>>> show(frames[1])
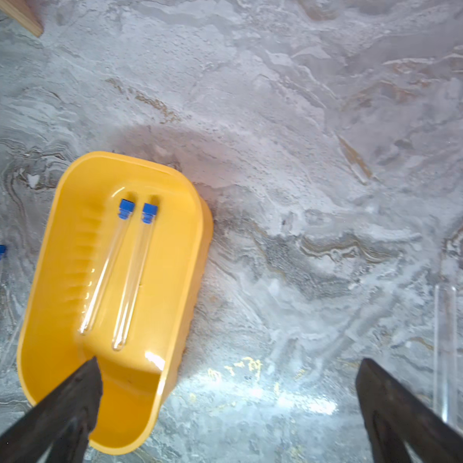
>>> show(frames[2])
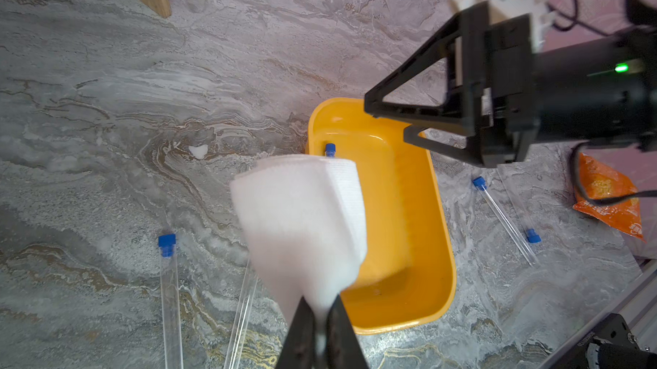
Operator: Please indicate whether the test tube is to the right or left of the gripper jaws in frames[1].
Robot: Left
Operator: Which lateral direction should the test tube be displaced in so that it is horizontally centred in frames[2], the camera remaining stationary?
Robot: Left
